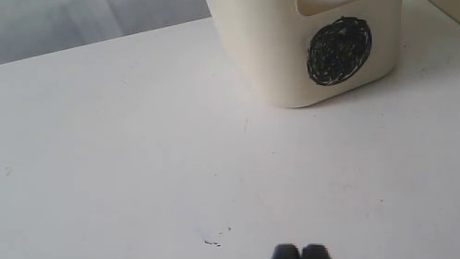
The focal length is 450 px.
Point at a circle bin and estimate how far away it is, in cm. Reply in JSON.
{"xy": [305, 51], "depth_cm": 41.8}
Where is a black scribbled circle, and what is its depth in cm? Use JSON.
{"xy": [339, 49], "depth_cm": 43.0}
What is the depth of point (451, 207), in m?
0.332
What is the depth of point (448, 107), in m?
0.427
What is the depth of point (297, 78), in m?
0.436
